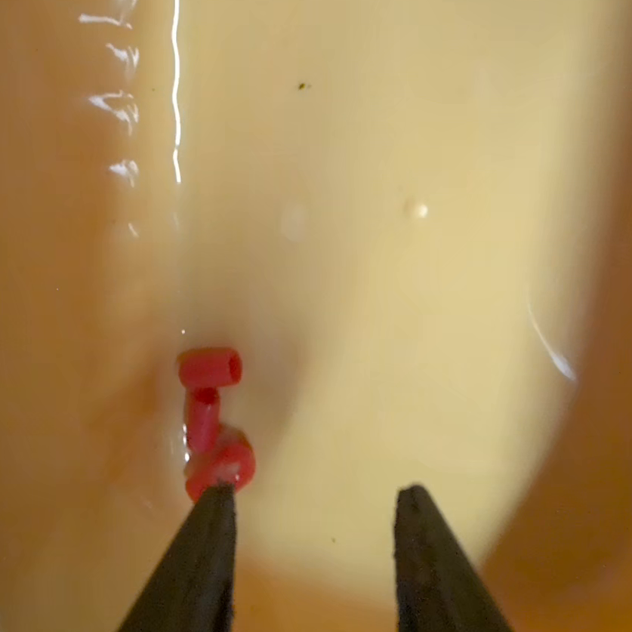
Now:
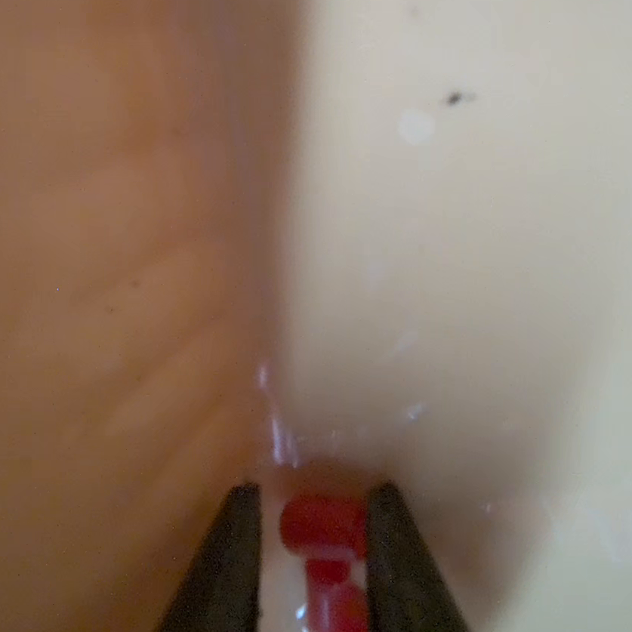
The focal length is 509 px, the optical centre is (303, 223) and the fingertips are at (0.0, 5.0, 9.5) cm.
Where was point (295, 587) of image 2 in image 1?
[181, 412]
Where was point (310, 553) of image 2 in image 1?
[193, 384]
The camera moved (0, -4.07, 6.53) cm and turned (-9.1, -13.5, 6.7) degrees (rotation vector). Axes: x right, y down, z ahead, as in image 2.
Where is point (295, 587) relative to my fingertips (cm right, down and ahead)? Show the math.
Same point in image 1: (181, 412)
Lens distortion: small
Without the rotation = (181, 412) rotated by (9.1, 13.5, -6.7) degrees = (322, 326)
Disparity in y = 326 - 587 = -261 px
Pixels from centre = 326 - 223 = 103 px
Depth = (focal length * move down - pixels from centre * move ahead) / disparity = (509 * (-4.07) - 103 * 6.53) / (-261) = (-2071.63 - 672.59) / (-261) = -2744.22 / (-261) = 10.5 cm
Right of the camera ~ -0.2 cm
Down from the camera ~ 7.0 cm
From the fingertips = (right, down, depth) - fingertips = (-0.2, 7.0, 10.5) - (0.0, 5.0, 9.5) = (-0.2, 2.0, 1.0) cm
Would the fingertips close on that exact spot? no
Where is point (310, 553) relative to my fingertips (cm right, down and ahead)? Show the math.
Same point in image 1: (193, 384)
Lens distortion: small
Without the rotation = (193, 384) rotated by (9.1, 13.5, -6.7) degrees = (330, 301)
Disparity in y = 301 - 553 = -252 px
Pixels from centre = 301 - 223 = 78 px
Depth = (focal length * move down - pixels from centre * move ahead) / disparity = (509 * (-4.07) - 78 * 6.53) / (-252) = (-2071.63 - 509.34) / (-252) = -2580.97 / (-252) = 10.2 cm
Right of the camera ~ 0.1 cm
Down from the camera ~ 6.2 cm
From the fingertips = (right, down, depth) - fingertips = (0.1, 6.2, 10.2) - (0.0, 5.0, 9.5) = (0.1, 1.2, 0.7) cm
Would the fingertips close on that exact spot? maybe
